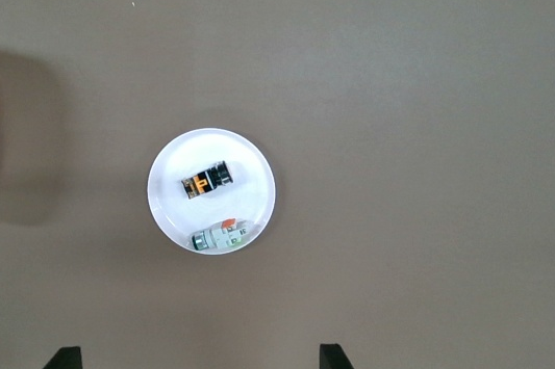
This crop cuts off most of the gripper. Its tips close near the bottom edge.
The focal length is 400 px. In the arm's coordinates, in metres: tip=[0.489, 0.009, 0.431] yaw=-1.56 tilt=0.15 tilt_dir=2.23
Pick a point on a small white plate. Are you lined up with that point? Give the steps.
Small white plate: at (247, 199)
Spot straight below the gripper: (252, 187)
Gap right in the image ≈ -0.007 m
Gap up in the image ≈ -0.018 m
Image right, in the arm's axes = (cos(yaw), sin(yaw)) = (cos(-1.56), sin(-1.56)) = (0.011, -1.000)
Image up, in the arm's axes = (-sin(yaw), cos(yaw)) = (1.000, 0.011)
Move = gap right · image right + gap up · image up = -0.007 · (0.011, -1.000) + (-0.018) · (1.000, 0.011) = (-0.018, 0.007) m
Goal = tip + move = (0.489, 0.009) + (-0.018, 0.007) = (0.471, 0.016) m
Length of the move = √((-0.018)² + 0.007²) = 0.019 m
Lined up (within 0.02 m)? 0.019 < 0.02, so yes
